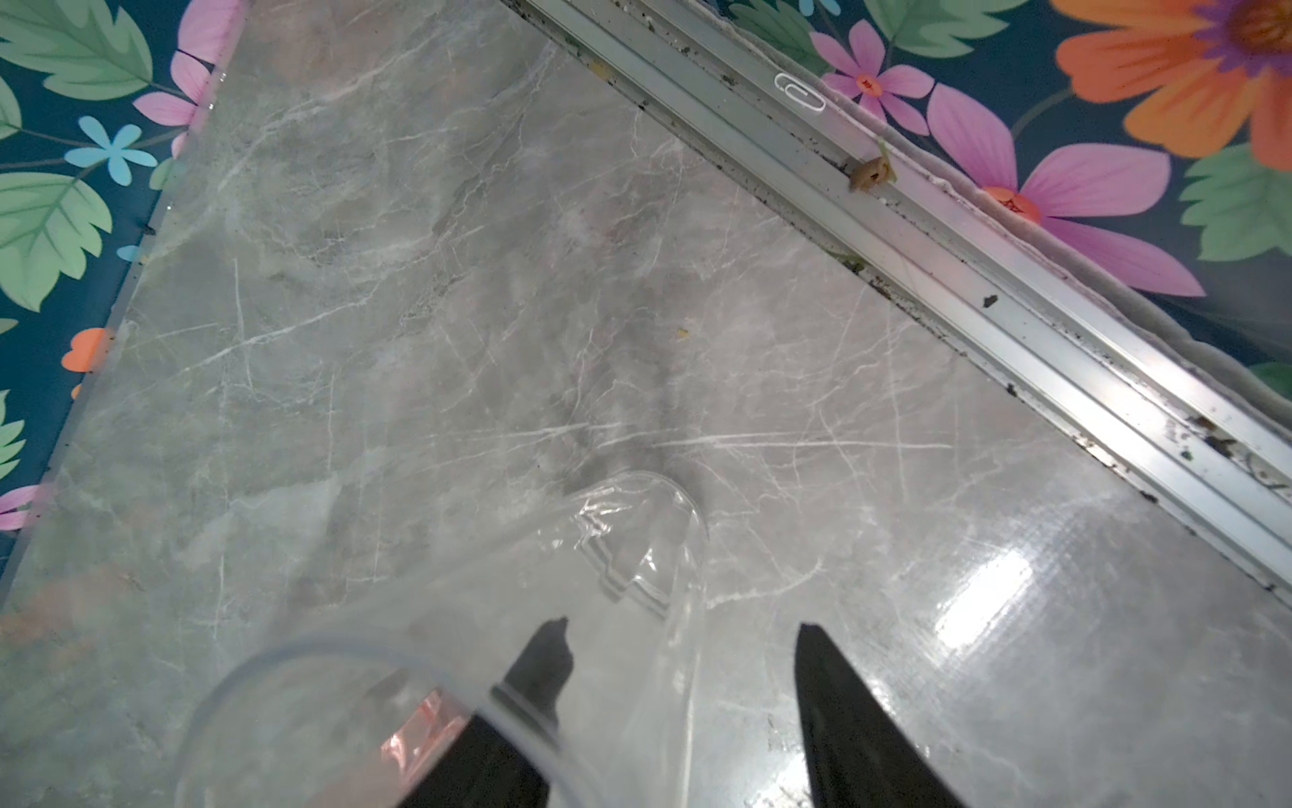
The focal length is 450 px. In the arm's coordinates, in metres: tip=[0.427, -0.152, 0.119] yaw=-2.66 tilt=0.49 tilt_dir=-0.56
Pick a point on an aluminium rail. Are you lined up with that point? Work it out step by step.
Aluminium rail: pixel (978, 280)
Where the gripper would land: (731, 504)
Offset right in the image ≈ 0.107 m
Offset up in the image ≈ 0.092 m
Image right, in the arm's axes = (cos(yaw), sin(yaw)) = (cos(-2.66), sin(-2.66)) = (-0.886, -0.463)
Image up, in the arm's axes = (-sin(yaw), cos(yaw)) = (0.463, -0.886)
Move = offset right × image right + offset up × image up = 0.107 × (-0.886, -0.463) + 0.092 × (0.463, -0.886) = (-0.052, -0.131) m
Target = tip + move = (0.427, -0.152) + (-0.052, -0.131) = (0.375, -0.283) m
Length of the move = √((-0.052)² + (-0.131)²) = 0.141 m
Lined up (within 0.02 m)? 0.141 ≥ 0.02, so no
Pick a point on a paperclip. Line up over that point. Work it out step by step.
Paperclip: pixel (801, 91)
Where the gripper would land: (731, 504)
Offset right in the image ≈ 0.026 m
Offset up in the image ≈ 0.180 m
Image right, in the arm's axes = (cos(yaw), sin(yaw)) = (cos(-2.66), sin(-2.66)) = (-0.886, -0.463)
Image up, in the arm's axes = (-sin(yaw), cos(yaw)) = (0.463, -0.886)
Move = offset right × image right + offset up × image up = 0.026 × (-0.886, -0.463) + 0.180 × (0.463, -0.886) = (0.060, -0.172) m
Target = tip + move = (0.427, -0.152) + (0.060, -0.172) = (0.487, -0.324) m
Length of the move = √(0.060² + (-0.172)²) = 0.182 m
Already lined up (within 0.02 m)? 0.182 ≥ 0.02, so no
